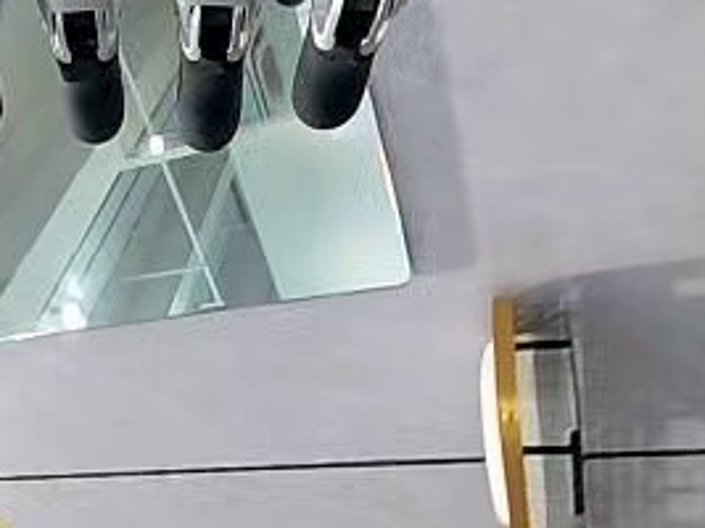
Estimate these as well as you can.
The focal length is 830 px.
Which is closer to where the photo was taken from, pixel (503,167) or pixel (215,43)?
pixel (215,43)
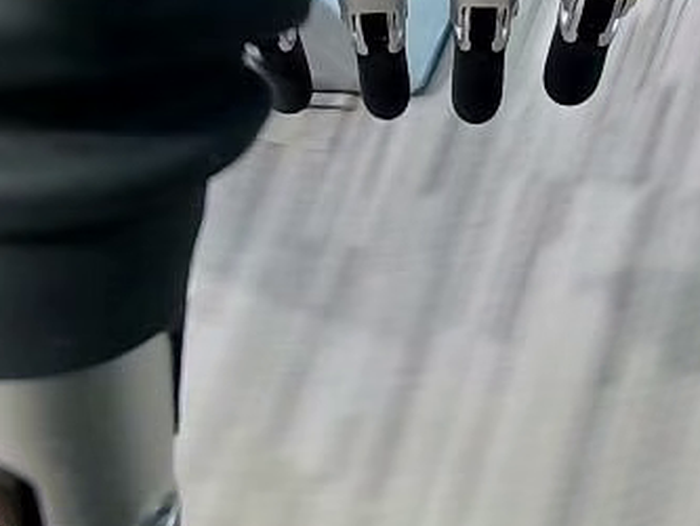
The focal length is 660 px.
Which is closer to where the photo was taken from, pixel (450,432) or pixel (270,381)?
pixel (450,432)
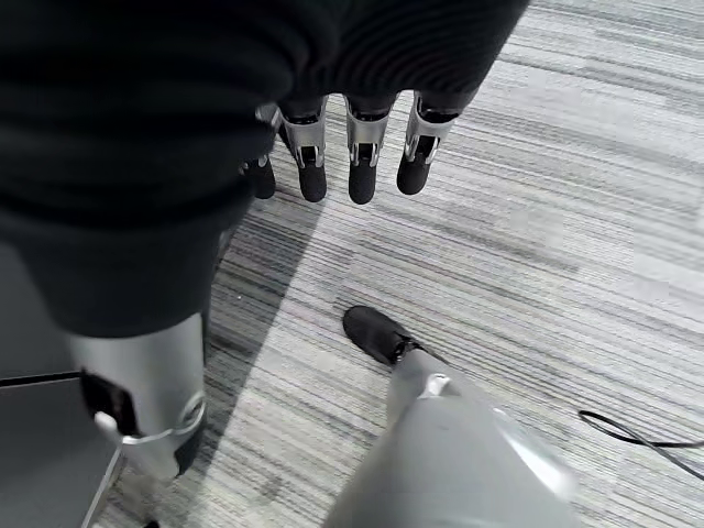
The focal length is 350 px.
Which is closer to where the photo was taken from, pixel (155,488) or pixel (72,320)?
pixel (72,320)
